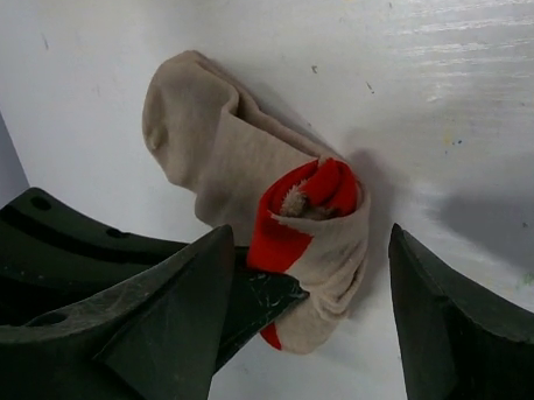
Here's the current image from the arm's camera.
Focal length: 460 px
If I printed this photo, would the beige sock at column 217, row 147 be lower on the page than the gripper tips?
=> No.
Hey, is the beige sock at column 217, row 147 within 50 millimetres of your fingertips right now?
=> No.
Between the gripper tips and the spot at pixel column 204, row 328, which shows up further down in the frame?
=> The spot at pixel column 204, row 328.
